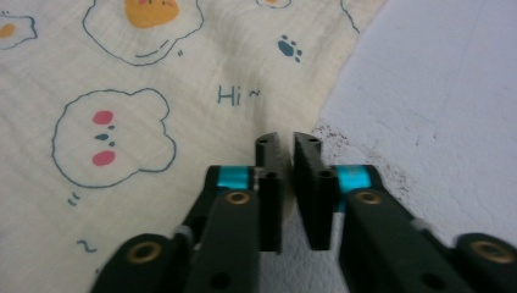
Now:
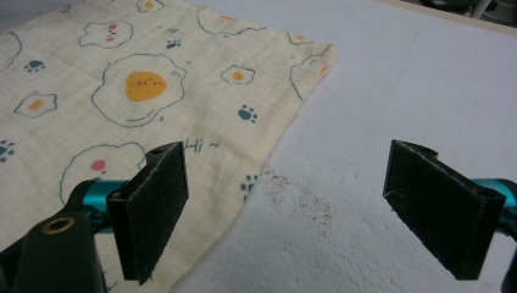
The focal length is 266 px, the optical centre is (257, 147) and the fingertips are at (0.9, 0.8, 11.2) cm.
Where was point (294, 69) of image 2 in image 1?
out of view
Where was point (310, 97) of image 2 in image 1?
[368, 28]
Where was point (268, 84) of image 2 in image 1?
[312, 10]
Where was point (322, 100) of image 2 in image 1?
[385, 34]
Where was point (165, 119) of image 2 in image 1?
[185, 53]
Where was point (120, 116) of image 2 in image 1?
[125, 50]
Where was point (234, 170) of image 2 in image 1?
[281, 126]
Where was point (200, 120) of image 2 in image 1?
[231, 56]
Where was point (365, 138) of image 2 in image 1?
[444, 86]
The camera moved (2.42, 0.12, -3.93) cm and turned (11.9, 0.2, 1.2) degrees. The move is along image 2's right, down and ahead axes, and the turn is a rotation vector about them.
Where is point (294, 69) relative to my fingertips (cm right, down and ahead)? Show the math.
Match in image 1: out of view, so can't triangulate
Depth ≈ 23.2 cm
Right of the camera = (x - centre x) * depth / focal length = (294 - 257) * 23.2 / 266 = 3.2 cm
Down from the camera = (y - centre y) * depth / focal length = (69 - 147) * 23.2 / 266 = -6.8 cm
Offset = (right, down, depth) - fingertips = (3.2, -6.8, 23.2) - (0.9, 0.8, 11.2) = (2.3, -7.6, 12.0) cm
Between the fingers? no
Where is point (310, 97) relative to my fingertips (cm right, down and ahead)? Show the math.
Match in image 1: (368, 28)
Lens distortion: small
With the camera's turn undone = (368, 28) rotated by (-11.9, -0.2, -1.2) degrees = (358, 88)
Disparity in x = 358 - 310 = 48 px
Pixels from centre = 358 - 257 = 101 px
Depth = (focal length * move right - pixels from centre * move ahead) / disparity = (266 * 2.42 - 101 * (-3.93)) / 48 = (643.72 - (-396.93)) / 48 = 1040.65 / 48 = 21.7 cm
Right of the camera = (x - centre x) * depth / focal length = (310 - 257) * 21.7 / 266 = 4.3 cm
Down from the camera = (y - centre y) * depth / focal length = (97 - 147) * 21.7 / 266 = -4.1 cm
Offset = (right, down, depth) - fingertips = (4.3, -4.1, 21.7) - (0.9, 0.8, 11.2) = (3.4, -4.9, 10.5) cm
Between the fingers? no
